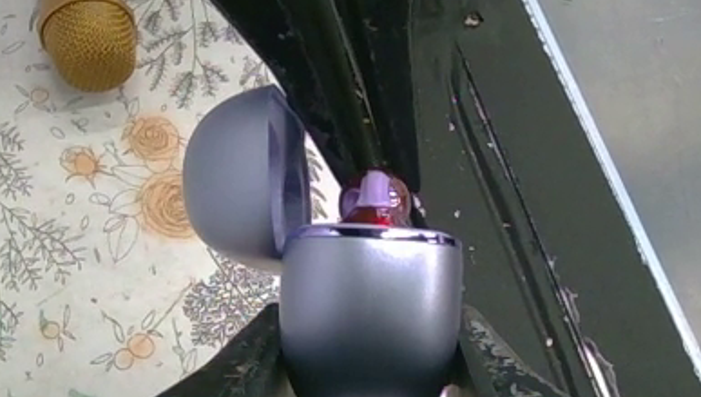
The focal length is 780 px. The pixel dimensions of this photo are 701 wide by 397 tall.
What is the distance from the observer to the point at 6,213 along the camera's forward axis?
39.2 cm

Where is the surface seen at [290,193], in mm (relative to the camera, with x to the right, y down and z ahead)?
(-9, -1, 118)

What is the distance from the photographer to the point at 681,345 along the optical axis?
413mm

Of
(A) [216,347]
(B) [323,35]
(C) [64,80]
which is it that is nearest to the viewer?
(B) [323,35]

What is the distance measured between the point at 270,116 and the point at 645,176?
1.289 feet

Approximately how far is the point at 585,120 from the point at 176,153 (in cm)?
24.4

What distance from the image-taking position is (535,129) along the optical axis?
46.4 centimetres

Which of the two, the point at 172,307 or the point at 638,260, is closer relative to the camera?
the point at 172,307

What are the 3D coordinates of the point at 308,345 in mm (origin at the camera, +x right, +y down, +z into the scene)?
(-6, 21, 108)

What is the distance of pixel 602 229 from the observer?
0.44 m

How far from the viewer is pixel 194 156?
0.12 meters

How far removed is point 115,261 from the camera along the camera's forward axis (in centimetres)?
38.9

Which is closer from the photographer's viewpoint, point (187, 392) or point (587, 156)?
point (187, 392)

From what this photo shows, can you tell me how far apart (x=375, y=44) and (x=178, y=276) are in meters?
0.29

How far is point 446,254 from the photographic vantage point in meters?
0.11

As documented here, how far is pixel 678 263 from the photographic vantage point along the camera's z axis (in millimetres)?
438

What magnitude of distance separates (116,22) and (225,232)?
0.32 m

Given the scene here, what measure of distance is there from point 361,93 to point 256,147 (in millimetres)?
23

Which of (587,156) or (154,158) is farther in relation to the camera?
(587,156)

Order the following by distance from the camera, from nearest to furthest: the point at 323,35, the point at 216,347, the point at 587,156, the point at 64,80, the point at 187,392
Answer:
the point at 187,392 → the point at 323,35 → the point at 216,347 → the point at 64,80 → the point at 587,156

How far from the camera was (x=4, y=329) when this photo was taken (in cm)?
36.5

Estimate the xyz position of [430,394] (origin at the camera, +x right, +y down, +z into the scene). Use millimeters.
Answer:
(12, 28, 111)

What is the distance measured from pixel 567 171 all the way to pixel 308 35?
36.1 cm
